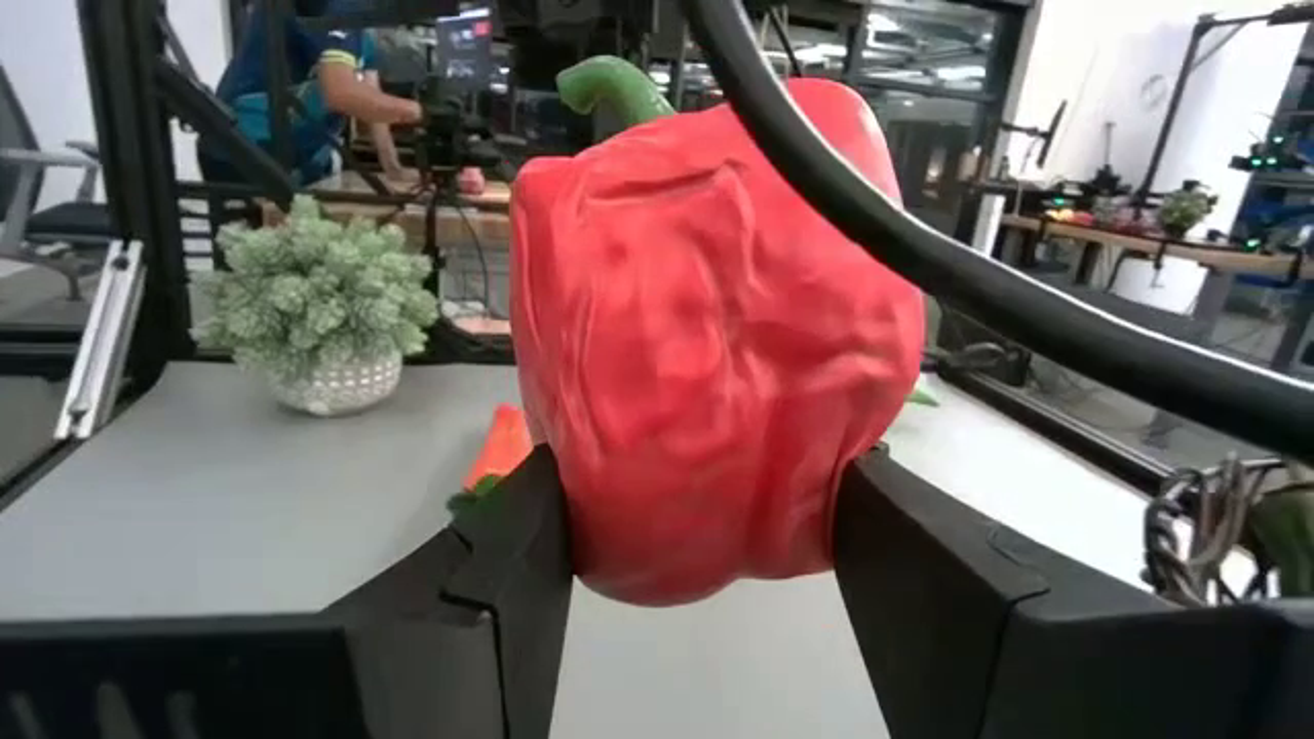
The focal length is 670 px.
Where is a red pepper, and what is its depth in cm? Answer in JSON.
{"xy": [719, 329], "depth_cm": 8.2}
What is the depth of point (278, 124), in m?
1.48
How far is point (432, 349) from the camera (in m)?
0.59
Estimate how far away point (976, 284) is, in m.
0.06
